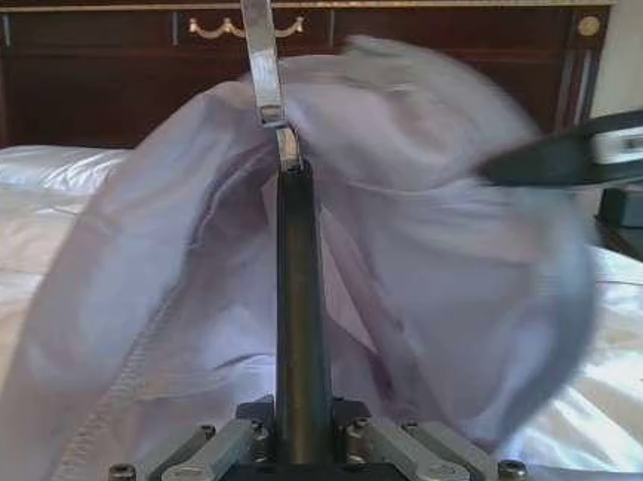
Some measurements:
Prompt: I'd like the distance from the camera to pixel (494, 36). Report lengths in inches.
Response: 64.0

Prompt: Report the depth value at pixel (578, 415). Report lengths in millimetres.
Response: 573

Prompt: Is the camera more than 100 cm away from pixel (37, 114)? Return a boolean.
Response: true

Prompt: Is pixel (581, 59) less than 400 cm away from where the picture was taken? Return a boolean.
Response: true

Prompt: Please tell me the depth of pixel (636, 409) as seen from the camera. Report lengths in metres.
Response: 0.588

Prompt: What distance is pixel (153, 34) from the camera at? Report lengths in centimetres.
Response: 180.8

